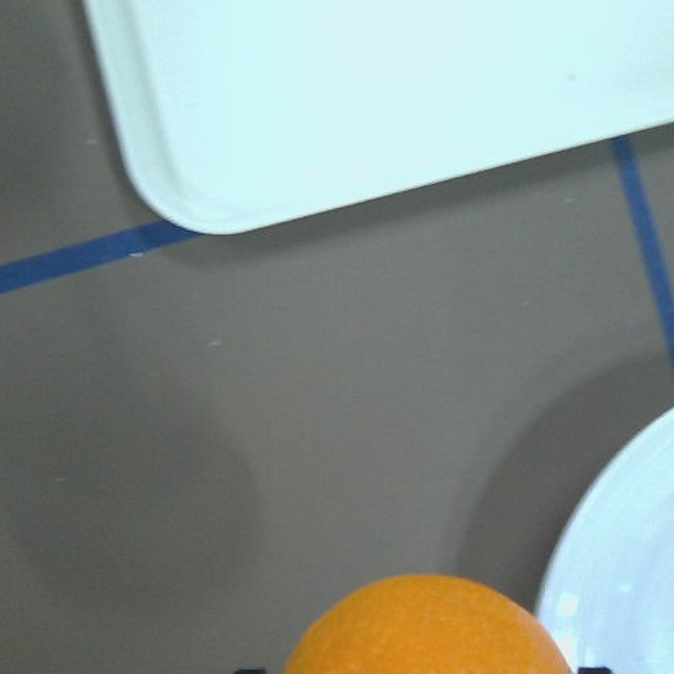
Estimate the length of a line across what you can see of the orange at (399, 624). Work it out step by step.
True span: about 5.4 cm
Edges: (313, 624), (539, 624)
Span in the image = 539 - 313 = 226 px
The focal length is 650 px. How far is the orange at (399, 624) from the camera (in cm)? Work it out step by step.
Depth = focal length * true span / span in the image = 650 * 5.4 / 226 = 15.5 cm
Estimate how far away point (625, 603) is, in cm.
26.0
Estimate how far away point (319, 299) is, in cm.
26.0
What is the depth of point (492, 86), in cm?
27.4
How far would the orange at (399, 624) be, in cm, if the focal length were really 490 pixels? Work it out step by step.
Depth = focal length * true span / span in the image = 490 * 5.4 / 226 = 11.7 cm
